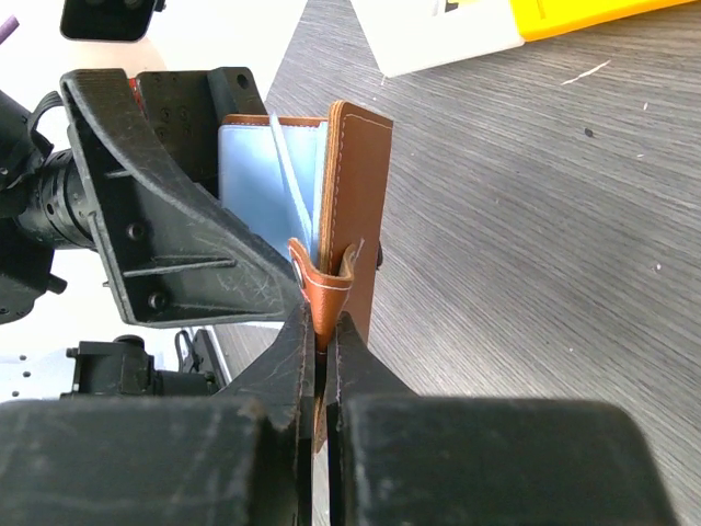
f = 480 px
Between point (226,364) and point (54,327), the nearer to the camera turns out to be point (226,364).
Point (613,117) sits 23.8 centimeters from the camera.
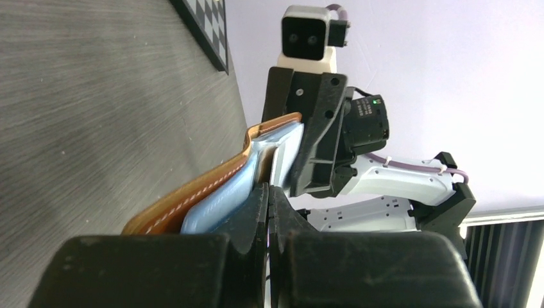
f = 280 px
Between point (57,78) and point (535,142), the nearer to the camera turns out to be point (57,78).
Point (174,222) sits 8.9 centimeters from the camera.
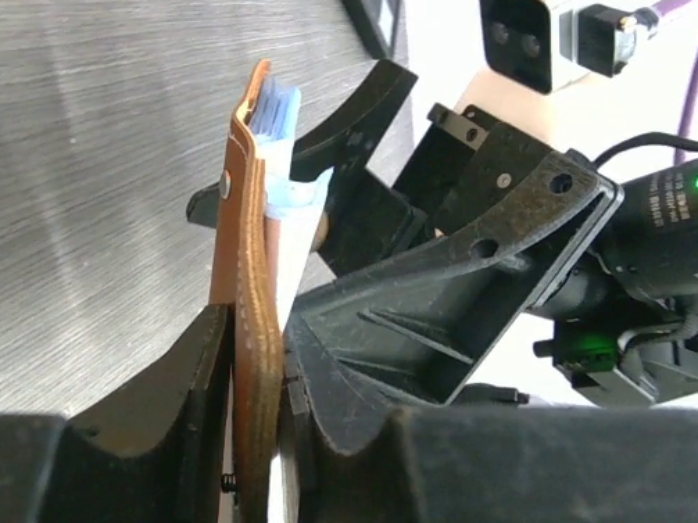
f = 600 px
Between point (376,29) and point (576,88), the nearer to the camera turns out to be point (576,88).
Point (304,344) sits 11.2 centimeters from the camera.
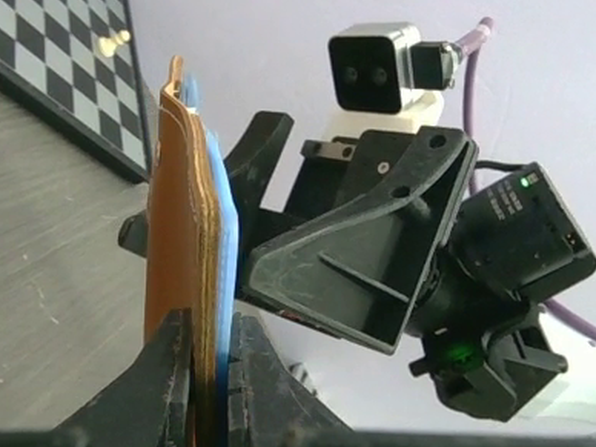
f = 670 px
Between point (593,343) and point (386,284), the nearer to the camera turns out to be point (386,284).
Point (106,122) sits 62.4 centimeters from the camera.
